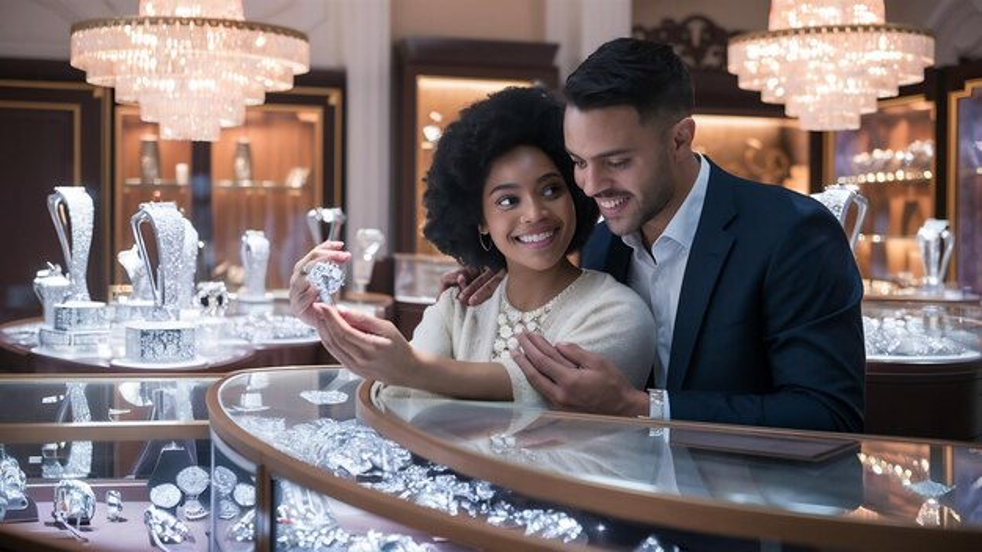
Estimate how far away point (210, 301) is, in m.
4.90
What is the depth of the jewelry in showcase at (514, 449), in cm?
143.3
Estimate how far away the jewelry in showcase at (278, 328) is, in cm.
464.8
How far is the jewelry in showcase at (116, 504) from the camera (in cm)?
220.9
